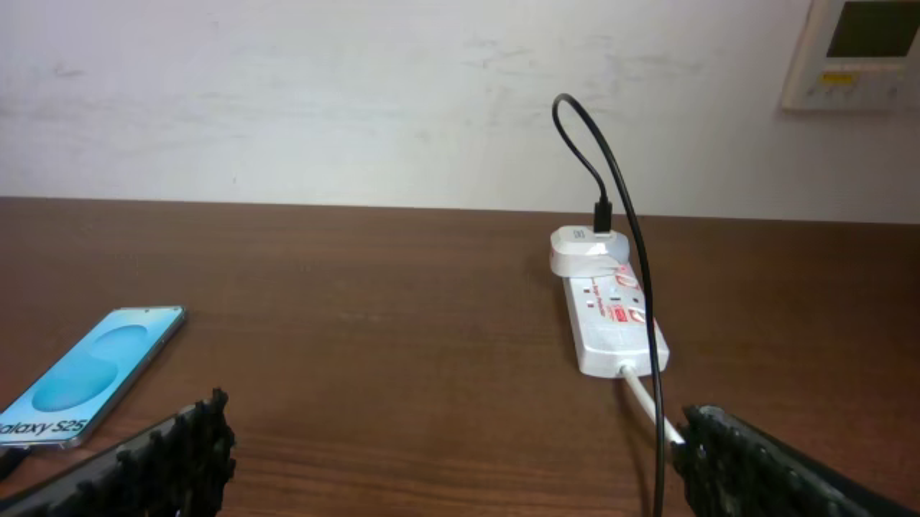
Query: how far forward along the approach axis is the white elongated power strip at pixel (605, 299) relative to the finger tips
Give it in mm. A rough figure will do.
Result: 271 mm.
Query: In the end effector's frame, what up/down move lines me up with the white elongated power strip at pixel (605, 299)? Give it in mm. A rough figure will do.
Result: 123 mm down.
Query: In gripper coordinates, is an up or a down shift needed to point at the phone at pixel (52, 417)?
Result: Down.
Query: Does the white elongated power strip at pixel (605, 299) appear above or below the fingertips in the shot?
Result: Above.
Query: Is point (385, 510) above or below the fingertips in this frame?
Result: Below.
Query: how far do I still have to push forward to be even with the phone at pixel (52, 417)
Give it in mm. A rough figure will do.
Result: 162 mm.
